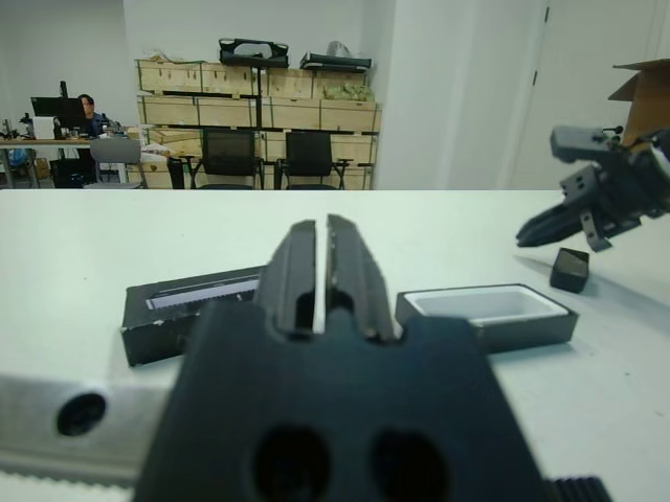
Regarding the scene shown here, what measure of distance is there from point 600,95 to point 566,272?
162.8cm

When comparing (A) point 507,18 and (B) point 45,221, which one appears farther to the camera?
(A) point 507,18

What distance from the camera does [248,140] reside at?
1821 mm

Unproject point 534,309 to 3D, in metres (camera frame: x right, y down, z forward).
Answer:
(0.160, 0.042, 0.229)

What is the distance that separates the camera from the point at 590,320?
25.2 cm

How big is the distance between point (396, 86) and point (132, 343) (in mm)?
1901

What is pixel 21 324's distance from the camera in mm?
225

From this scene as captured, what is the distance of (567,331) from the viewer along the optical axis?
222 millimetres

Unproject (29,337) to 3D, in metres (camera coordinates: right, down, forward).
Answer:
(-0.204, 0.059, 0.212)

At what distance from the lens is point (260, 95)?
180.6 cm

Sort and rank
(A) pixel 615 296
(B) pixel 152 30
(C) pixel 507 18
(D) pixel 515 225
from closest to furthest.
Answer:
(A) pixel 615 296, (D) pixel 515 225, (C) pixel 507 18, (B) pixel 152 30

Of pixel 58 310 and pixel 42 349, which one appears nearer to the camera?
pixel 42 349

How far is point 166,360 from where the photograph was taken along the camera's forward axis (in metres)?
0.19

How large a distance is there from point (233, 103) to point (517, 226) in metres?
1.77

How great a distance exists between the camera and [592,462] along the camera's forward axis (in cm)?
14.0

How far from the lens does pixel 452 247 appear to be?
0.40m

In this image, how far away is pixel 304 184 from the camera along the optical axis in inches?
77.78

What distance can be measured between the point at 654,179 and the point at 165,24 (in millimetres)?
2638

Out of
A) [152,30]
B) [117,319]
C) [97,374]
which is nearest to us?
[97,374]

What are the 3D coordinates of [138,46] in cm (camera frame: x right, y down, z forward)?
(-120.9, -137.9, 203.3)

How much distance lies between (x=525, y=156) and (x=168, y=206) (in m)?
1.95

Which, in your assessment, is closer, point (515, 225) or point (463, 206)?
point (515, 225)

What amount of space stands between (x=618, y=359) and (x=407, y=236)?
254 millimetres
